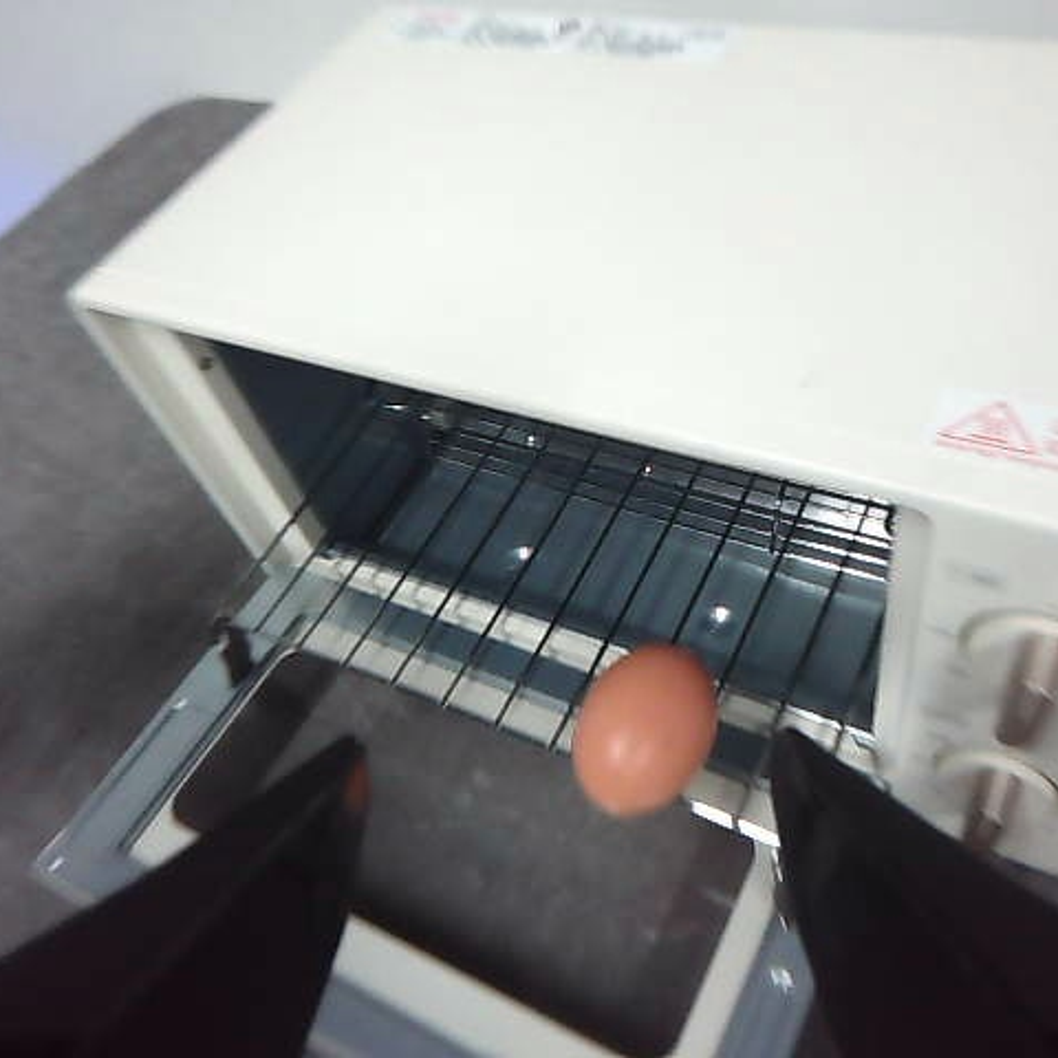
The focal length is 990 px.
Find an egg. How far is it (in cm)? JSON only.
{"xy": [644, 737], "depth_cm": 32.4}
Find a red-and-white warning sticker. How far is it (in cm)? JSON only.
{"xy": [986, 424], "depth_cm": 23.5}
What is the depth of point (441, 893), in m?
0.40
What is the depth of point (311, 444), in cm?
44.1
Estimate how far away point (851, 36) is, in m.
0.35
